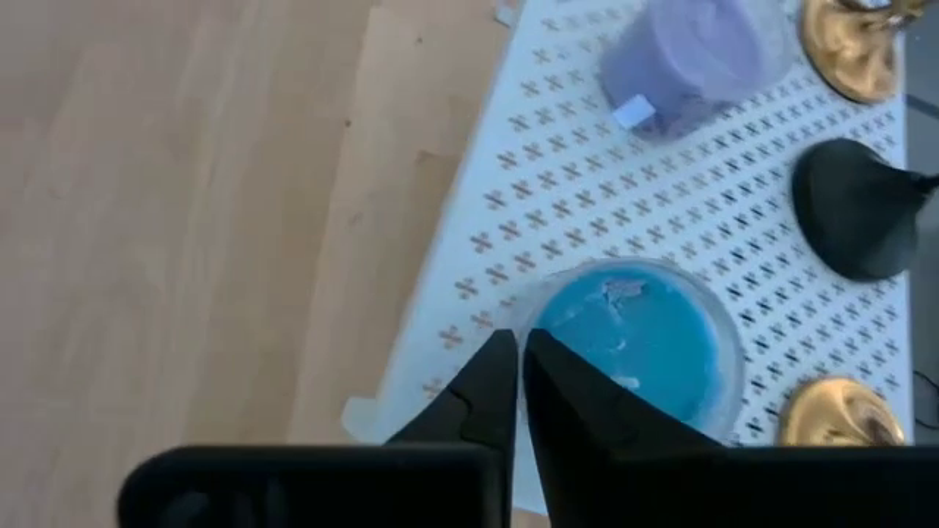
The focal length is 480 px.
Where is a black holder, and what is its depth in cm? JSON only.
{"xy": [859, 198], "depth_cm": 19.7}
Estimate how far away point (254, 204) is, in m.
0.262
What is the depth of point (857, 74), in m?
0.232
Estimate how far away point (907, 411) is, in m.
0.197
